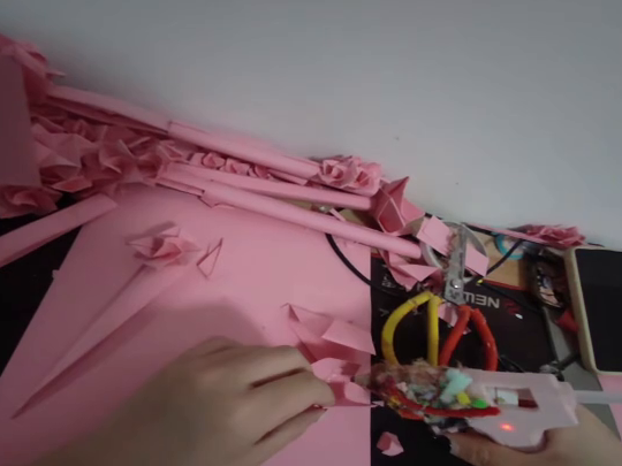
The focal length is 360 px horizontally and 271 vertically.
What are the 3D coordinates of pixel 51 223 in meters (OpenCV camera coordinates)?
(-0.158, -0.007, 0.221)

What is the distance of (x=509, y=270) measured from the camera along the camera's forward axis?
410 mm

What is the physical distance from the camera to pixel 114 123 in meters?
0.243

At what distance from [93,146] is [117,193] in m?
0.042

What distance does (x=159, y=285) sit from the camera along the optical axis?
232mm

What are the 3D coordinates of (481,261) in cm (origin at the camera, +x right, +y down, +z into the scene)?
(17.0, 4.0, 36.4)

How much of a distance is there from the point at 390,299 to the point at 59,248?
0.246m

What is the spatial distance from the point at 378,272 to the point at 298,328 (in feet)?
0.352

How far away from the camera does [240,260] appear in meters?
0.272

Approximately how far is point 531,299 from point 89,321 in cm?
40.1

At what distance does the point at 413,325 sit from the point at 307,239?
135 mm

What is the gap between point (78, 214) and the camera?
0.233m

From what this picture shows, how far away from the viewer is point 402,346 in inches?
11.83

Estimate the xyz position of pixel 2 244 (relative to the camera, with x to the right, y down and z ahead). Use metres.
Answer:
(-0.173, 0.010, 0.202)

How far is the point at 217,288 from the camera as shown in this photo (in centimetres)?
25.0

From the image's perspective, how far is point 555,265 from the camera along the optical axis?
0.404m

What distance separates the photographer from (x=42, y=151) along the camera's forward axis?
0.213 m

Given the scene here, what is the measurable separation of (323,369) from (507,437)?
0.110 meters
